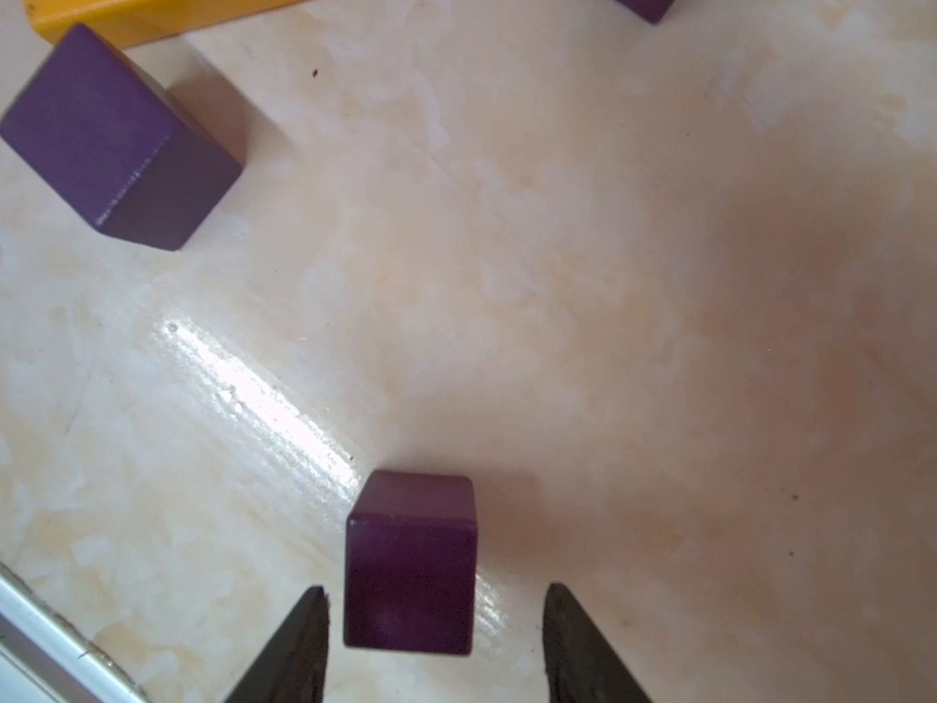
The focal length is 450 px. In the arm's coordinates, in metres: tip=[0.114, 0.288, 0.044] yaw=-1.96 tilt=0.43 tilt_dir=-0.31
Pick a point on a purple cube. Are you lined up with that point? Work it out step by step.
Purple cube: pixel (411, 520)
Where the gripper would land: (433, 600)
Error right in the image ≈ -0.005 m
Error up in the image ≈ 0.016 m
Image right, in the arm's axes = (cos(yaw), sin(yaw)) = (cos(-1.96), sin(-1.96)) = (-0.379, -0.925)
Image up, in the arm's axes = (-sin(yaw), cos(yaw)) = (0.925, -0.379)
Move = error right · image right + error up · image up = -0.005 · (-0.379, -0.925) + 0.016 · (0.925, -0.379) = (0.017, -0.001) m
Target = tip + move = (0.114, 0.288) + (0.017, -0.001) = (0.131, 0.287) m
Length of the move = √(0.017² + (-0.001)²) = 0.017 m
Lined up (within 0.02 m)? 0.017 < 0.02, so yes
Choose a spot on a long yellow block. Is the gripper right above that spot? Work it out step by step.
Long yellow block: pixel (137, 8)
Where the gripper would land: (433, 600)
Error right in the image ≈ -0.075 m
Error up in the image ≈ 0.129 m
Image right, in the arm's axes = (cos(yaw), sin(yaw)) = (cos(-1.96), sin(-1.96)) = (-0.379, -0.925)
Image up, in the arm's axes = (-sin(yaw), cos(yaw)) = (0.925, -0.379)
Move = error right · image right + error up · image up = -0.075 · (-0.379, -0.925) + 0.129 · (0.925, -0.379) = (0.148, 0.020) m
Target = tip + move = (0.114, 0.288) + (0.148, 0.020) = (0.262, 0.308) m
Length of the move = √(0.148² + 0.020²) = 0.149 m
Lined up (within 0.02 m)? 0.149 ≥ 0.02, so no
